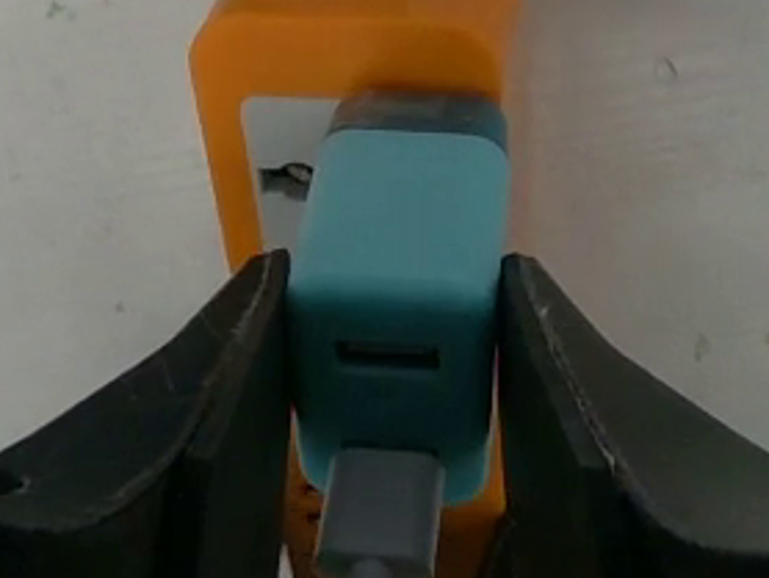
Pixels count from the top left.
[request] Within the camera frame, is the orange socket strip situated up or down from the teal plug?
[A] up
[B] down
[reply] A
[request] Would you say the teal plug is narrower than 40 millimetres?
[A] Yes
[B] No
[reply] A
